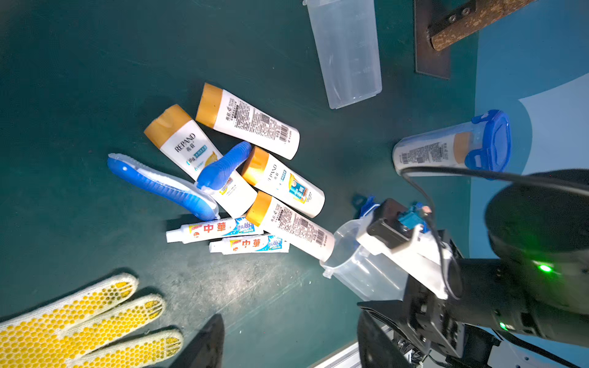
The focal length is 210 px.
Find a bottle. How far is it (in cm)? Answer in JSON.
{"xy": [225, 113], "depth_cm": 21.4}
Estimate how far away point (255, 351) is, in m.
0.28
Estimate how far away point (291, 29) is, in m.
0.27
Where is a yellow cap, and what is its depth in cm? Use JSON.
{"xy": [209, 105], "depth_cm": 20.7}
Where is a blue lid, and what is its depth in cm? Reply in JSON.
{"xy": [489, 159], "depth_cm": 28.3}
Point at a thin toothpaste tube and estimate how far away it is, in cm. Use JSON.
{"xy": [191, 233], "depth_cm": 21.5}
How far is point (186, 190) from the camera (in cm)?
21.1
